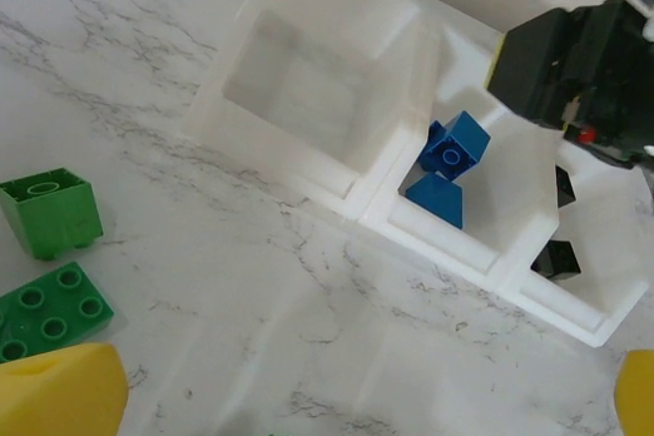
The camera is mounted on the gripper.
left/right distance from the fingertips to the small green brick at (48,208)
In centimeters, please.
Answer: From here, 15 centimeters to the left.
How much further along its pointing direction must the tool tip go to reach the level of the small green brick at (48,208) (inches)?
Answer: About 5 inches along the axis.
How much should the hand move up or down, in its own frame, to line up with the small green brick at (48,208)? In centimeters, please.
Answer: Go 3 centimeters down.
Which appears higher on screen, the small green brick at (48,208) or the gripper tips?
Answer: The small green brick at (48,208) is higher in the 2D image.
